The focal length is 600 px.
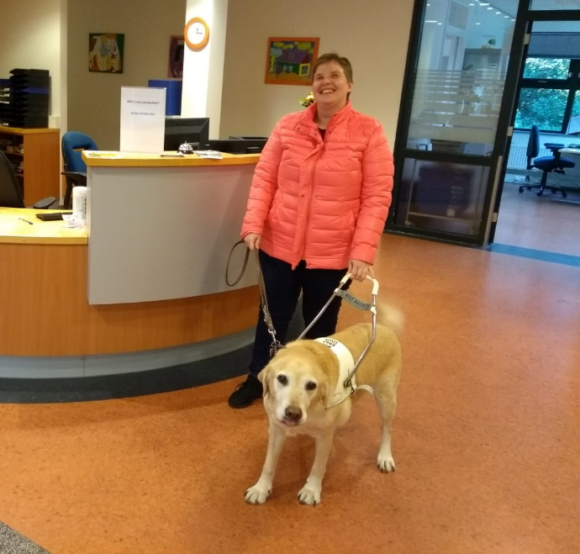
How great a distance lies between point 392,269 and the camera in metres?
5.04

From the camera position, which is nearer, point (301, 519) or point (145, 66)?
point (301, 519)

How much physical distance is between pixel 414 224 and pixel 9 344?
481cm

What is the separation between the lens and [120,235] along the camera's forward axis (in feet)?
8.09

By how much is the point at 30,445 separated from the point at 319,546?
109 centimetres

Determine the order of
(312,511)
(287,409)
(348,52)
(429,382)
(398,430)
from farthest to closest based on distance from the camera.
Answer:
1. (348,52)
2. (429,382)
3. (398,430)
4. (312,511)
5. (287,409)

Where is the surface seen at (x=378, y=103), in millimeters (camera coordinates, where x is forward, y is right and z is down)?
(6234, 918, -1793)

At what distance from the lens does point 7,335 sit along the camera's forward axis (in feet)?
8.21

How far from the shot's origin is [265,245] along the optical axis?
2430mm

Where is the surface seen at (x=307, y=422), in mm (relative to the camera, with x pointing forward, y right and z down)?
(1837, 53, 444)

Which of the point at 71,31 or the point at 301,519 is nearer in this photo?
the point at 301,519

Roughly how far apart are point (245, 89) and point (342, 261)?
201 inches

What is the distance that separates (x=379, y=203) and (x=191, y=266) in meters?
0.93

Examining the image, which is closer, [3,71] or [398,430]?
[398,430]

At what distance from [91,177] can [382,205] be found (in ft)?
3.72

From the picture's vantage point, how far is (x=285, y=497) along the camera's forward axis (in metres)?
2.02

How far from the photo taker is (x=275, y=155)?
7.64 ft

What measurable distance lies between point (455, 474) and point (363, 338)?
25.9 inches

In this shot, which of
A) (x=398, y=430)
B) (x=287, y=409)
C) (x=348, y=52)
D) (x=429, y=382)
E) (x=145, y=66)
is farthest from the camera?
(x=145, y=66)

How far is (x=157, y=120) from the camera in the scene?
2.58 m

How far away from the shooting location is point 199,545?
5.78ft

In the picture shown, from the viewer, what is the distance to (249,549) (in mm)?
1765

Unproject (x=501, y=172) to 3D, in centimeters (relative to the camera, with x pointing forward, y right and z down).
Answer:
(597, 210, -103)
